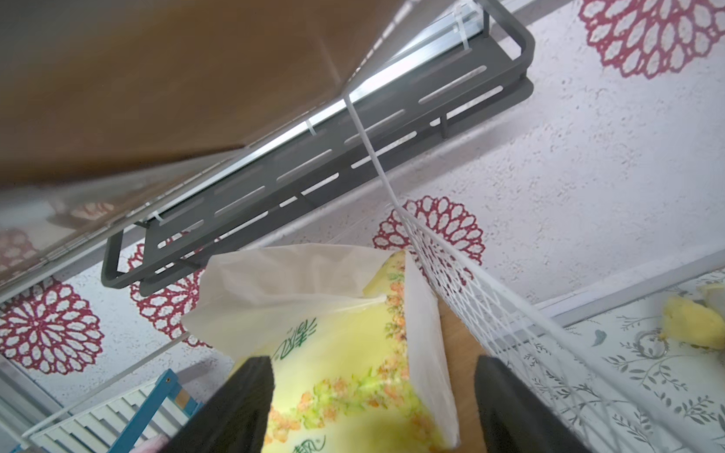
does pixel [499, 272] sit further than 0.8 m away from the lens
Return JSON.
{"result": false}
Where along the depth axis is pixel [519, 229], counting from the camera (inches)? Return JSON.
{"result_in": 17.0}
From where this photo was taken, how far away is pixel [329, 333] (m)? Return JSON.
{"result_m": 0.152}
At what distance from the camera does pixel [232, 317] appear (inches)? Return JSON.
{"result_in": 7.0}
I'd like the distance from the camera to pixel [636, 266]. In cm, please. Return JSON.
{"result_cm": 43.9}
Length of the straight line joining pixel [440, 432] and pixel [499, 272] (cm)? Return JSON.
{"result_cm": 37.9}
